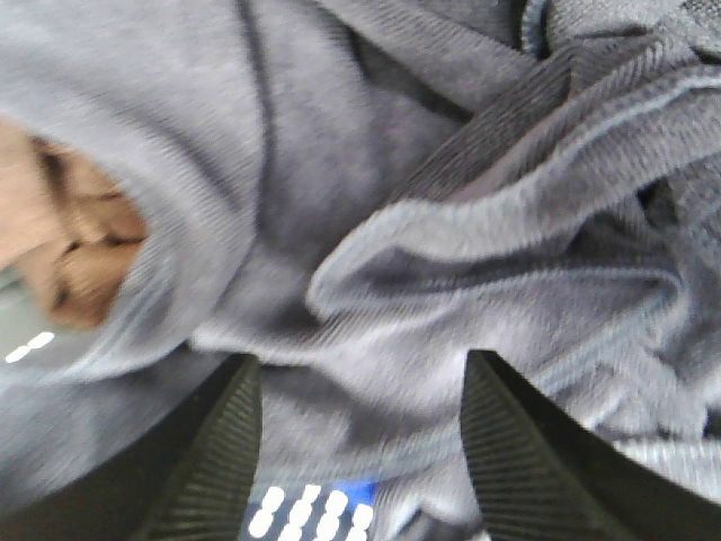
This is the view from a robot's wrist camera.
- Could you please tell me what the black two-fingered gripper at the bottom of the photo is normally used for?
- It is normally used for grasping and picking up objects.
- How far from the camera would you say the towel near (473, 259) is? Use a full sentence.
- From where the picture was taken, the towel near (473, 259) is about 6.2in away.
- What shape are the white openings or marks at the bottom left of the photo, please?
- Elongated with rounded ends
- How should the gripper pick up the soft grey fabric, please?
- It should pinch a raised fold gently and lift slowly so that the fabric doesn't snag or drag other items along.
